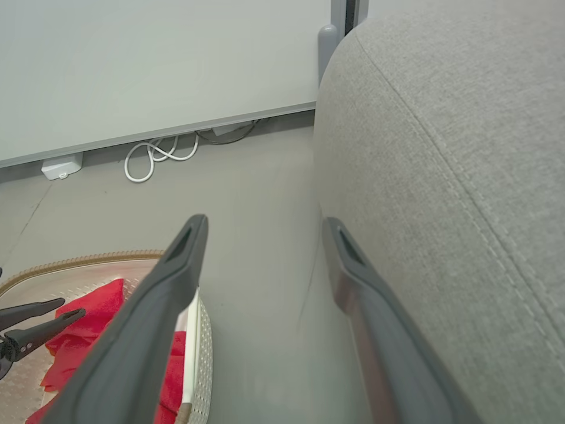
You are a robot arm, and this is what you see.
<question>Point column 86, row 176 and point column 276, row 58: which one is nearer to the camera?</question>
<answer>point column 276, row 58</answer>
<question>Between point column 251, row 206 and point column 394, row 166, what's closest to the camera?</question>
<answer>point column 394, row 166</answer>
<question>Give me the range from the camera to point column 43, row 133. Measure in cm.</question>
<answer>63.7 cm</answer>
